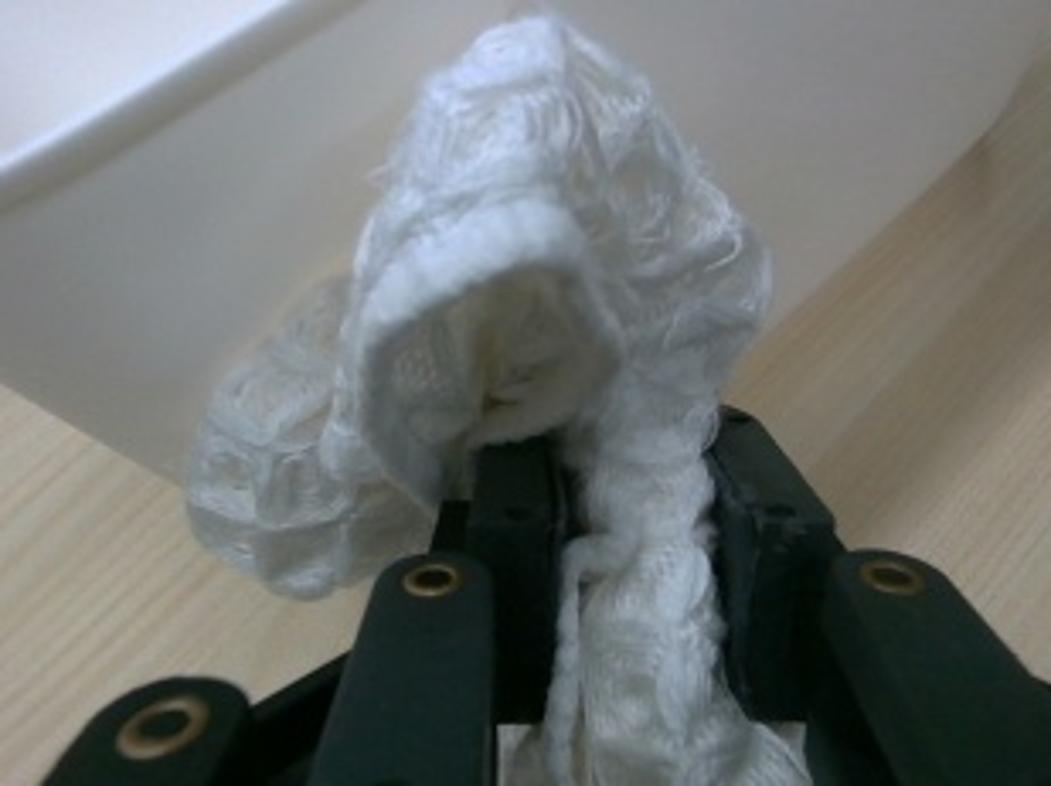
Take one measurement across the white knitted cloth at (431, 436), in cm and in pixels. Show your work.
Actual span ≈ 6.8 cm
Opposite edges: (195, 457), (717, 411)
Span in the image = sqrt((717 - 195)^2 + (457 - 411)^2) = 524 px
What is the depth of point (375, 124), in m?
0.084
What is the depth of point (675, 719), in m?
0.074
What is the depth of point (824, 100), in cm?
16.1
